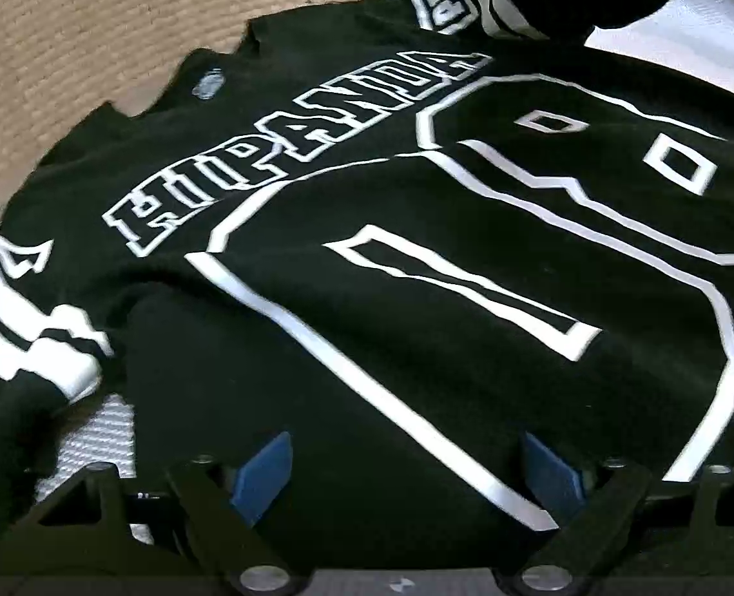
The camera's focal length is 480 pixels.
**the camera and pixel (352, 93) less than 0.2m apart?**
no

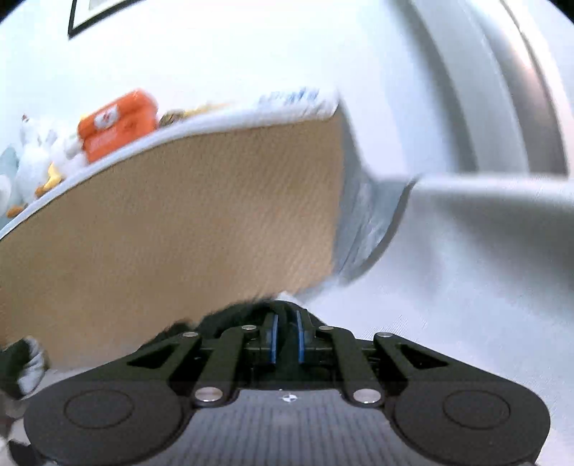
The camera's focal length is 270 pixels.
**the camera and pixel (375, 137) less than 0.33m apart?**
no

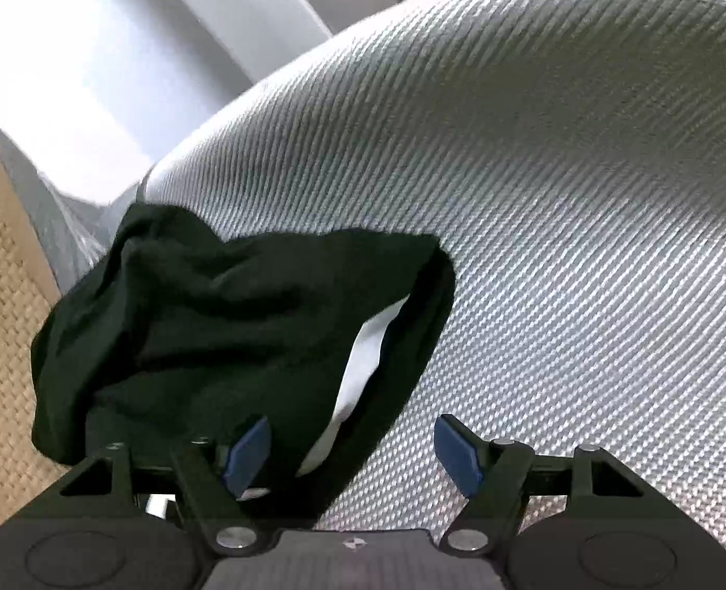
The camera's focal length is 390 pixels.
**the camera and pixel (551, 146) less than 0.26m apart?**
yes

